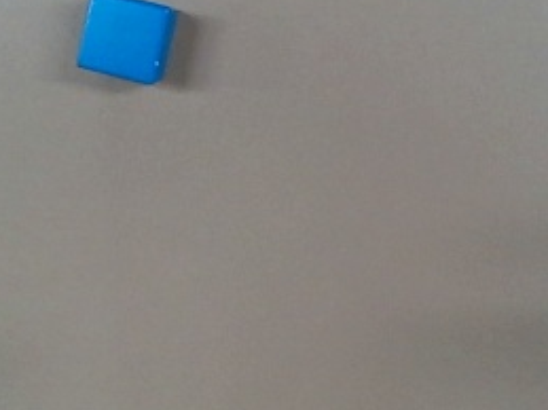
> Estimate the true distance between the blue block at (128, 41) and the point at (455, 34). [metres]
About 0.215 metres apart.
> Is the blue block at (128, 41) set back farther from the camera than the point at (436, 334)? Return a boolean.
false
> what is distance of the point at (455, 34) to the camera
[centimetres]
It's roughly 54.2 centimetres from the lens.
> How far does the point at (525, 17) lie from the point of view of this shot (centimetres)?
Looks like 54.0 centimetres.
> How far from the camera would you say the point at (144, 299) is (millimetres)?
The depth is 582 millimetres.
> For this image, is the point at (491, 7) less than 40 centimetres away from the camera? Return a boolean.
false
